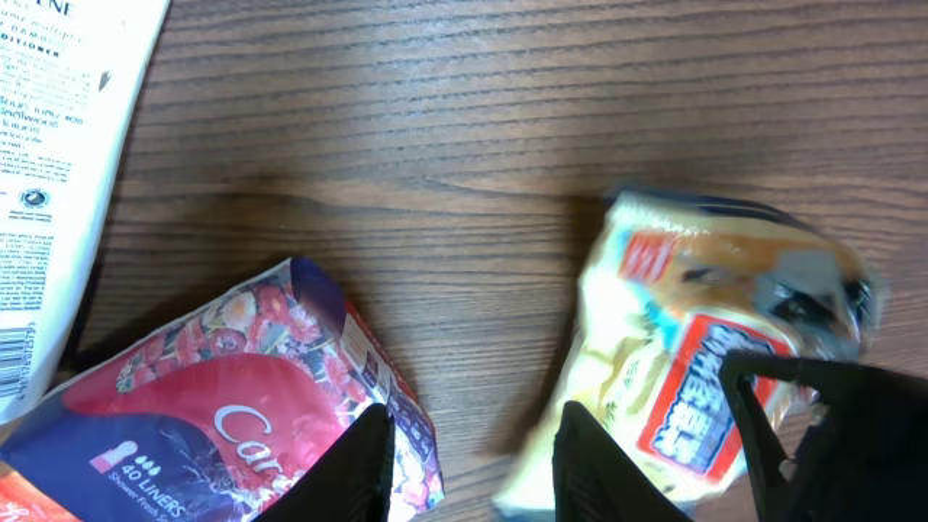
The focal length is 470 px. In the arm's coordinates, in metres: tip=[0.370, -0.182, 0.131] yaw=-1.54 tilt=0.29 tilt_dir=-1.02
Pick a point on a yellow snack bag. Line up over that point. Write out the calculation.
Yellow snack bag: pixel (714, 280)
Going straight down, the gripper lands at: (389, 245)
Gap right in the image ~ 0.130 m
Gap up in the image ~ -0.005 m
Image right, in the arm's axes = (cos(yaw), sin(yaw)) = (cos(-1.54), sin(-1.54)) = (0.031, -1.000)
Image up, in the arm's axes = (-sin(yaw), cos(yaw)) = (1.000, 0.031)
Move = gap right * image right + gap up * image up = 0.130 * (0.031, -1.000) + (-0.005) * (1.000, 0.031) = (-0.001, -0.130) m
Goal = tip + move = (0.370, -0.182) + (-0.001, -0.130) = (0.369, -0.312) m
Distance to move = sqrt((-0.001)**2 + (-0.130)**2) = 0.130 m
Lined up already (within 0.02 m)? 0.130 >= 0.02, so no
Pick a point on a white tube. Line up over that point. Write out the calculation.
White tube: pixel (76, 42)
Going straight down, the gripper lands at: (389, 245)
Gap right in the image ~ -0.099 m
Gap up in the image ~ 0.080 m
Image right, in the arm's axes = (cos(yaw), sin(yaw)) = (cos(-1.54), sin(-1.54)) = (0.031, -1.000)
Image up, in the arm's axes = (-sin(yaw), cos(yaw)) = (1.000, 0.031)
Move = gap right * image right + gap up * image up = -0.099 * (0.031, -1.000) + 0.080 * (1.000, 0.031) = (0.077, 0.101) m
Goal = tip + move = (0.370, -0.182) + (0.077, 0.101) = (0.447, -0.081) m
Distance to move = sqrt(0.077**2 + 0.101**2) = 0.127 m
Lined up already (within 0.02 m)? 0.127 >= 0.02, so no
